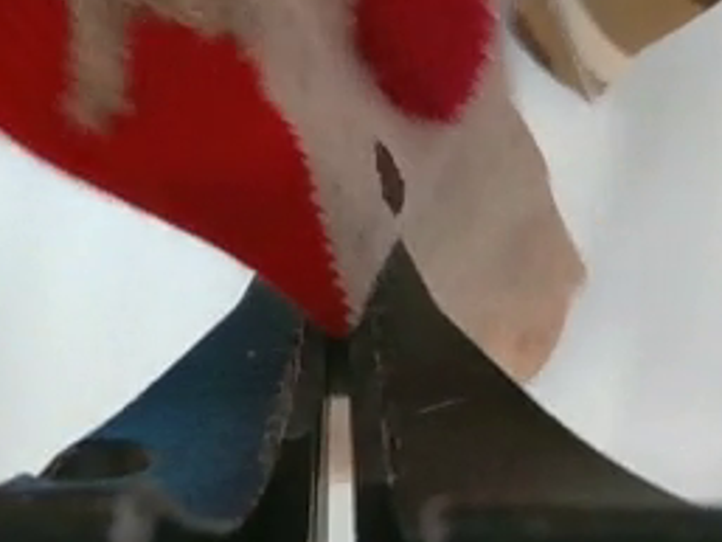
Where along the depth axis is the spot at 32,321, counting from the camera? Round it. Spell it out.
forty-seven centimetres

How far is it from the spot at 599,139 over to the spot at 695,374? Round it. Spell it out.
ten centimetres

What's the distance to the spot at 599,139 from the camera position? Round it. Spell it out.
forty-three centimetres

The spot at 667,158 is how far from the camera? Round it. Spell it out.
forty-two centimetres

Less than 20 centimetres between the lens and the spot at 695,374?
no

Give me the range from the camera to the spot at 700,183. Round it. Spell it out.
forty-one centimetres

Guess how far the spot at 582,192 is from the lens. Round it. Spell it out.
forty-three centimetres

What's the camera depth reading for the spot at 37,442? Round it. Spell it out.
forty-five centimetres

